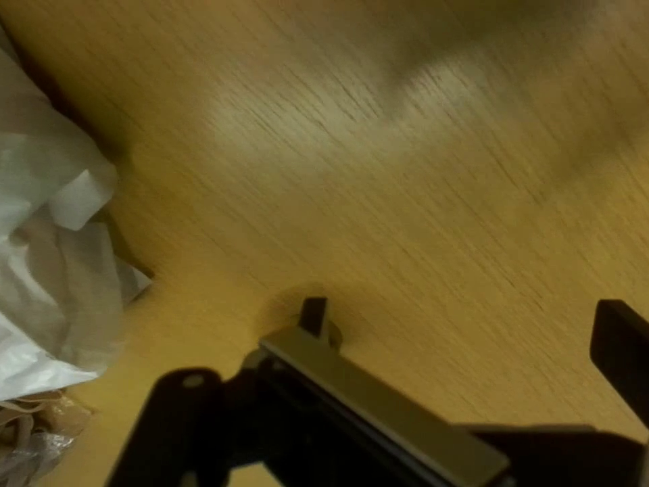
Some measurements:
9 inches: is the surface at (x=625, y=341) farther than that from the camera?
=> No.
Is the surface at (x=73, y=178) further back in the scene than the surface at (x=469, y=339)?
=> No.
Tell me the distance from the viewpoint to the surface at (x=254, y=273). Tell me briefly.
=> The depth at the surface at (x=254, y=273) is 11.1 inches.
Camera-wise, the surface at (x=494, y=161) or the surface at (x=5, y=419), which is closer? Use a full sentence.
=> Checking the surface at (x=494, y=161) against the surface at (x=5, y=419), the one with less depth is the surface at (x=494, y=161).
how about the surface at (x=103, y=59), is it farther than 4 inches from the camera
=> Yes.
